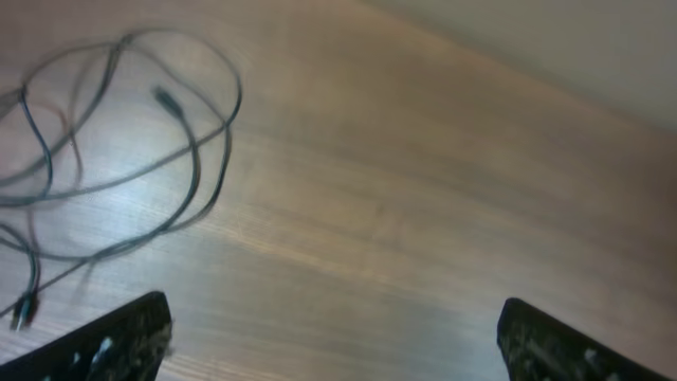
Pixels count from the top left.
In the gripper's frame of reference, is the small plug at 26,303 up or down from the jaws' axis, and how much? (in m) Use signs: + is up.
-0.171

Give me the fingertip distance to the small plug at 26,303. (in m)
0.391

